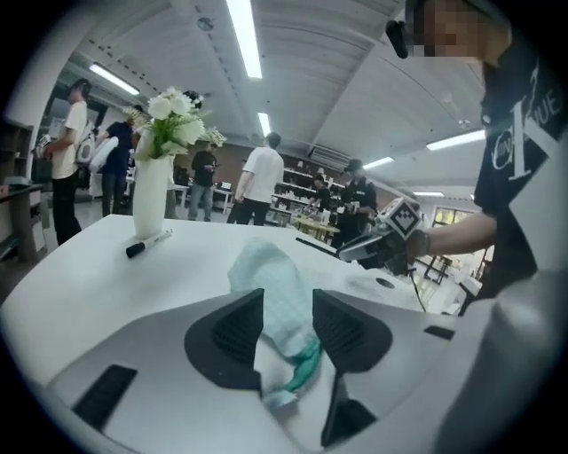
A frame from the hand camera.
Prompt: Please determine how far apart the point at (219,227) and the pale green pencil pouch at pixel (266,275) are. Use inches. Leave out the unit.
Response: 14.1

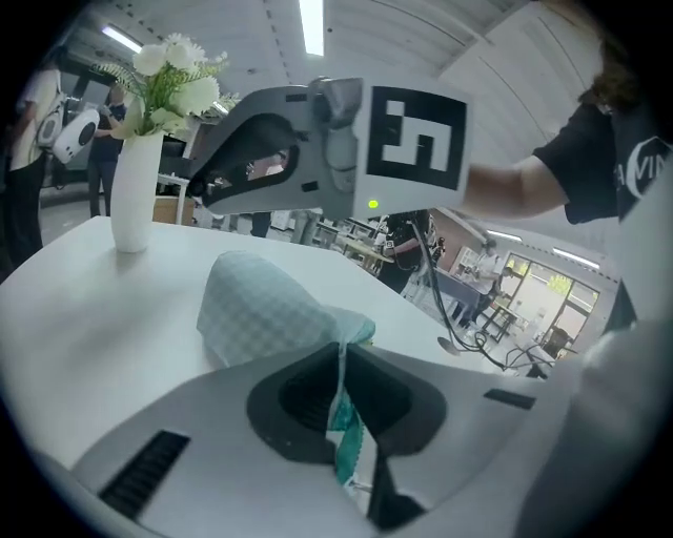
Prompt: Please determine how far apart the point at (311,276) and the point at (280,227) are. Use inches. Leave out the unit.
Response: 155.3

